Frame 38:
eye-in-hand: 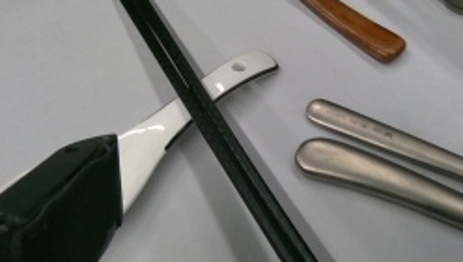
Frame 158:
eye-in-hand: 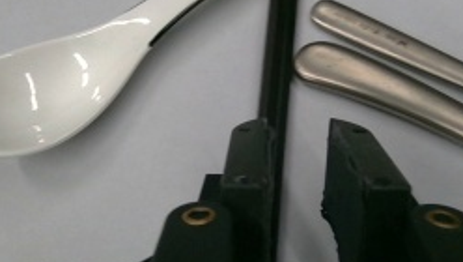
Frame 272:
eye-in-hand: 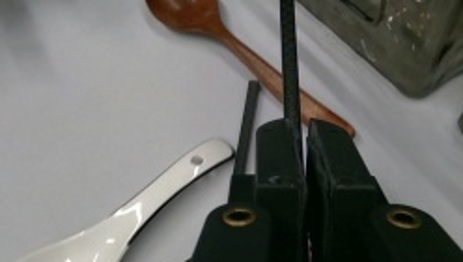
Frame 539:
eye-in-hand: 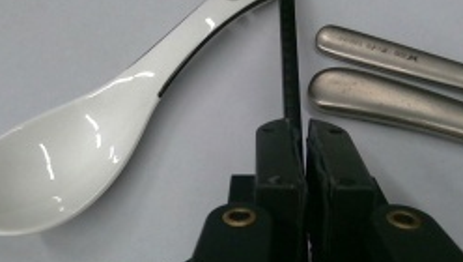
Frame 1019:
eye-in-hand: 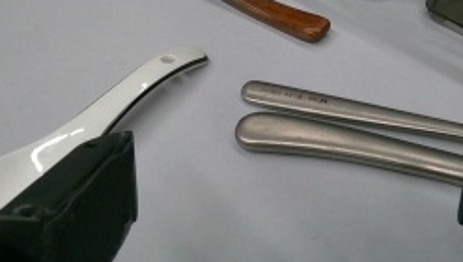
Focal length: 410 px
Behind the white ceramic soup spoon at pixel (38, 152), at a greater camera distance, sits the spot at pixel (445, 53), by 0.03 m.
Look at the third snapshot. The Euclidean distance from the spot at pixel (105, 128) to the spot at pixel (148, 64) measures 0.05 m.
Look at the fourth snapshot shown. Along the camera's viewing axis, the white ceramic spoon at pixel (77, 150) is 0.14 m out.
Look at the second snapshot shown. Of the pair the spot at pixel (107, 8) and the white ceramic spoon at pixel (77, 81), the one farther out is the spot at pixel (107, 8).
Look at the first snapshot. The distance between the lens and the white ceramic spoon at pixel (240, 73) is 0.18 m.
